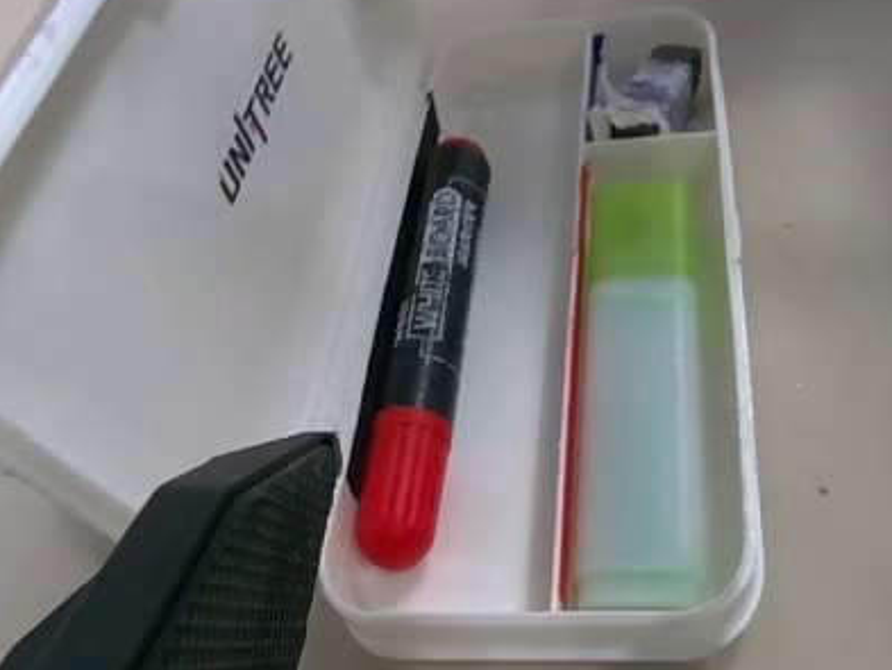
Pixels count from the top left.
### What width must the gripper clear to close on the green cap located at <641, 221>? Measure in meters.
Close to 0.026 meters.

